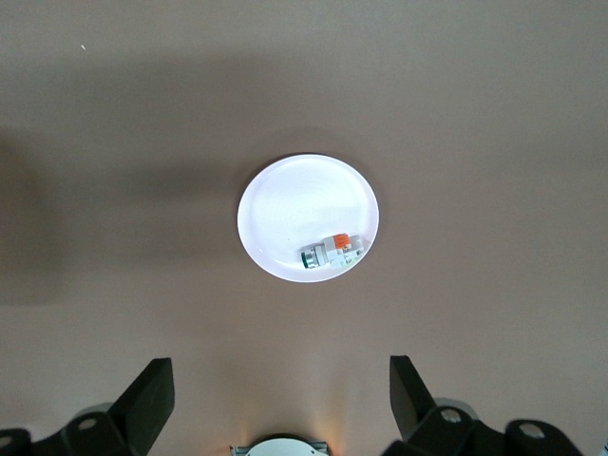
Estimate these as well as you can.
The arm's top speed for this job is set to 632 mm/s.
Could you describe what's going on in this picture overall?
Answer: A round white plate sits on a plain greyish-beige surface, with a small white, orange and green object resting near its lower right edge. Two dark gripper fingers reach in from the bottom corners, with a pale rounded part between them at the bottom edge. Soft shadows fall across the left side of the surface.
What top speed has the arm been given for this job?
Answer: 632 mm/s
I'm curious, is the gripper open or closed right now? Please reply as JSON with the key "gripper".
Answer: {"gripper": "open"}
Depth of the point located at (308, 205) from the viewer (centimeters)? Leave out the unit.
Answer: 48.4
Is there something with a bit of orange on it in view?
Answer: Yes, there is.
